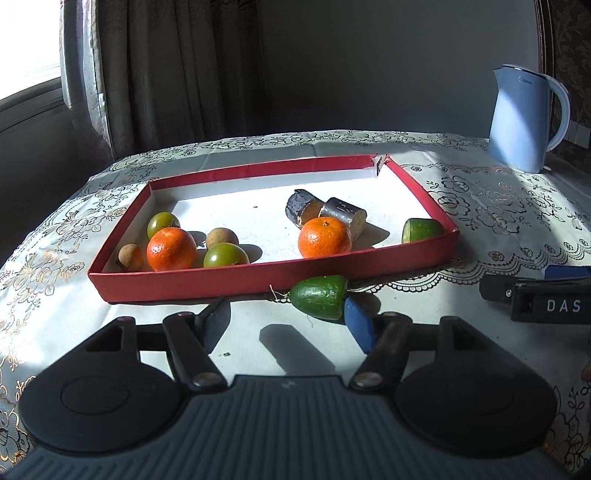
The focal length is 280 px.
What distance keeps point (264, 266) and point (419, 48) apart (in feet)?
4.157

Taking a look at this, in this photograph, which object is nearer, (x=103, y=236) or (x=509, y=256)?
(x=509, y=256)

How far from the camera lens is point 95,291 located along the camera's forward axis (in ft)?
0.677

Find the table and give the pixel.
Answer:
(161, 312)

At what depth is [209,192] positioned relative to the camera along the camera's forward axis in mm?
339

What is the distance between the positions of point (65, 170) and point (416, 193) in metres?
0.860

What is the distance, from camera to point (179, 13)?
2.010 ft

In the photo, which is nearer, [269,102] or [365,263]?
[365,263]

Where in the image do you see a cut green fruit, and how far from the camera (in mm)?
(318,302), 167 mm

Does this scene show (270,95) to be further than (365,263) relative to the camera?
Yes

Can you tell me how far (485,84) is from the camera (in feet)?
2.908

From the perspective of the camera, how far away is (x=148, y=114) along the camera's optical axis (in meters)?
0.624

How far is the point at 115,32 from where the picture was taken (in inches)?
17.89

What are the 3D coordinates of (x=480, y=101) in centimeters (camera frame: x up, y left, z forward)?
(61.9, -89.4, 93.8)

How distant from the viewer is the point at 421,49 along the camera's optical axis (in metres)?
0.911

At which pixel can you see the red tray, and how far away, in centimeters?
[229,278], 18.4 centimeters

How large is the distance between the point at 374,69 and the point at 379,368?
128.6 cm

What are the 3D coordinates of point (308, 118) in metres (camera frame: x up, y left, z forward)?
(0.549, -0.094, 1.222)

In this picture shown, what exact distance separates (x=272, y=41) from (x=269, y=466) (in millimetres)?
1395

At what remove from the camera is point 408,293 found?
194 mm
